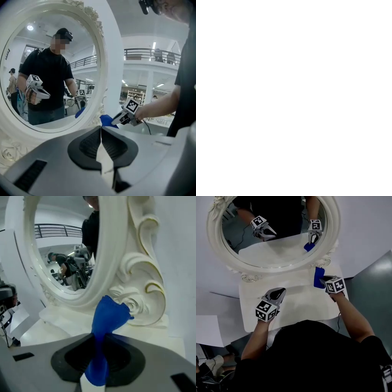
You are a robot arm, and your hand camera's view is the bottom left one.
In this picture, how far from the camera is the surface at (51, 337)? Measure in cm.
34.8
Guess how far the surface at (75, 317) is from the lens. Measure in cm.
32.9
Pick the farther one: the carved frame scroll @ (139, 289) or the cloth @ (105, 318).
carved frame scroll
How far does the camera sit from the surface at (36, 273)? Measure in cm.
35.1
